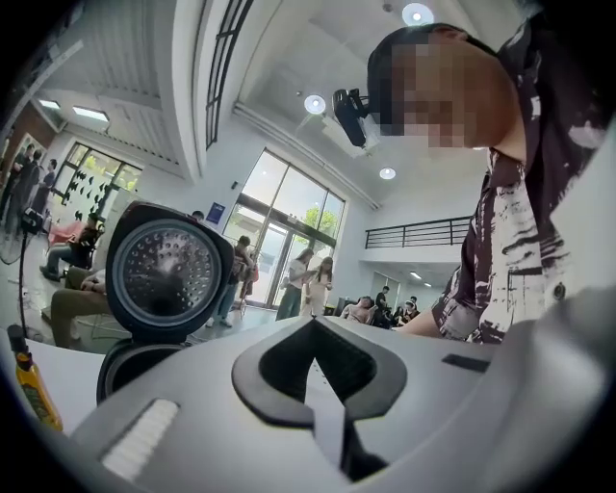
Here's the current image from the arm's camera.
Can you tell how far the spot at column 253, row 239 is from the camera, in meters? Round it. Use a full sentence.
The distance from the camera to the spot at column 253, row 239 is 3.67 m.
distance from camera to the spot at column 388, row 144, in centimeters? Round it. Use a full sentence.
Relative to the camera, the spot at column 388, row 144 sits at a depth of 404 cm.
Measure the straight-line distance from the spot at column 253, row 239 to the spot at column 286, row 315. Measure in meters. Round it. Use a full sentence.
Measured in 3D, the distance from the spot at column 253, row 239 to the spot at column 286, row 315 is 2.27 m.
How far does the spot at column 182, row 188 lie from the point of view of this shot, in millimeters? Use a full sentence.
In camera coordinates, the spot at column 182, row 188 has a depth of 2520 mm.
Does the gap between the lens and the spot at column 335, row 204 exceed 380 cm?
Yep.
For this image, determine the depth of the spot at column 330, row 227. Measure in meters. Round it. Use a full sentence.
In camera coordinates, the spot at column 330, row 227 has a depth of 5.22 m.
